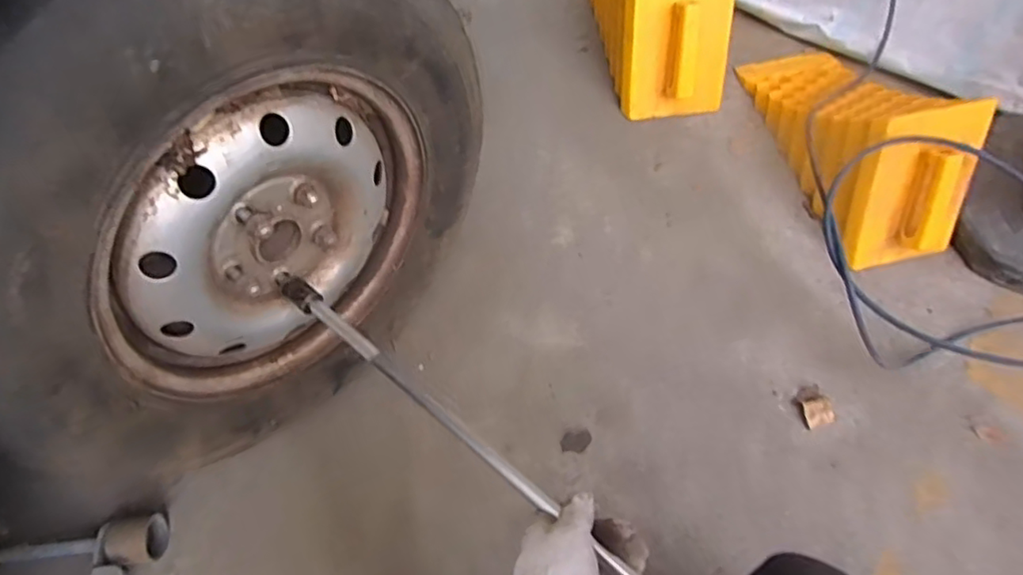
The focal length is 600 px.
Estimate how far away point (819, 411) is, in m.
0.877
